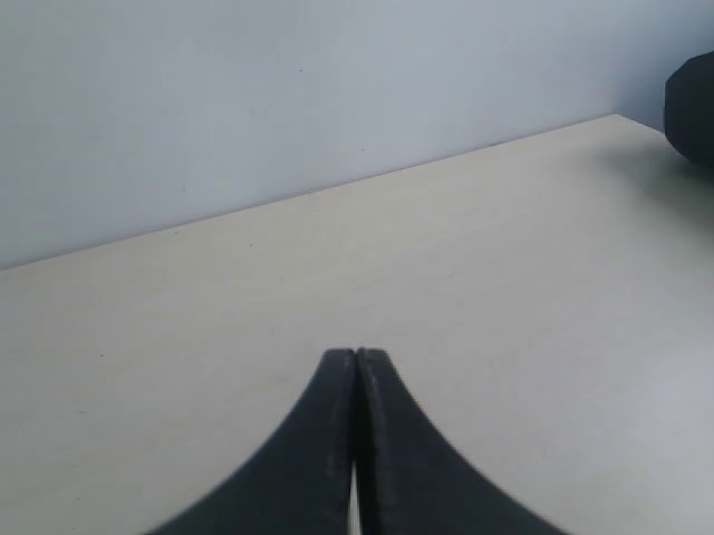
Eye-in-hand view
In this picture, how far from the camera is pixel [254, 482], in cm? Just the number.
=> 6.8
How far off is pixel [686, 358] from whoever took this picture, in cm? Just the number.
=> 51.0
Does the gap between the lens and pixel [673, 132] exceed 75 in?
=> no
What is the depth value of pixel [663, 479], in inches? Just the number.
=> 16.1
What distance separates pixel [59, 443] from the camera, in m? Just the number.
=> 0.418
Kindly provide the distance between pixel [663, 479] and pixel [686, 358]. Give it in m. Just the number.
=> 0.144
